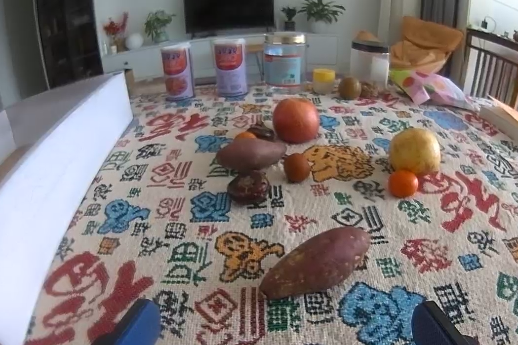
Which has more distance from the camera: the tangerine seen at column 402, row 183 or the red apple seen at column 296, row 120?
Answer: The red apple is further.
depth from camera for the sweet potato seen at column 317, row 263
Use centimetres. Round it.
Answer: Around 21 cm.
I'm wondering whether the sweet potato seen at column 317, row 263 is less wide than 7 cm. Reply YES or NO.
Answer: YES.
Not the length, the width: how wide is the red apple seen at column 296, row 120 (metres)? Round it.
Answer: Close to 0.06 m.
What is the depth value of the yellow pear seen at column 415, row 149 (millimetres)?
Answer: Looks like 307 mm.
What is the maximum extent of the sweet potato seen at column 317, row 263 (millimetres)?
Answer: Somewhere around 91 mm.
